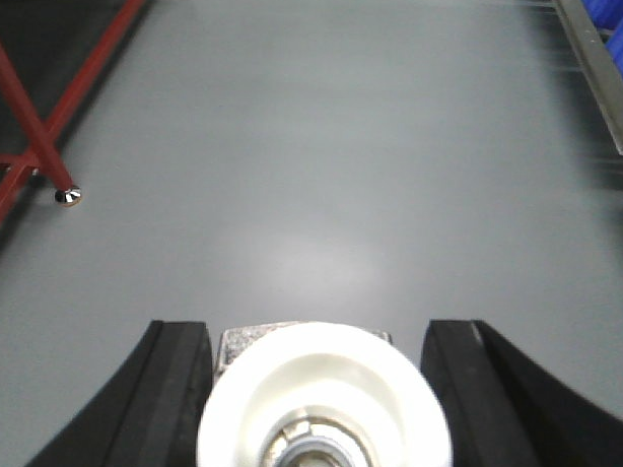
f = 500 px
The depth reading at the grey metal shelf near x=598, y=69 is 5 ft.
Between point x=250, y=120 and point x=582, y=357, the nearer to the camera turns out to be point x=582, y=357.
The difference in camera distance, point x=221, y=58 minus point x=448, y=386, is 6 ft.
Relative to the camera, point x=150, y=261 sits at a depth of 5 ft.
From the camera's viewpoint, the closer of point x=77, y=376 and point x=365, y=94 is point x=77, y=376.
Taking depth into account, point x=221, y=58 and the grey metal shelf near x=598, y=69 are 4 ft apart.
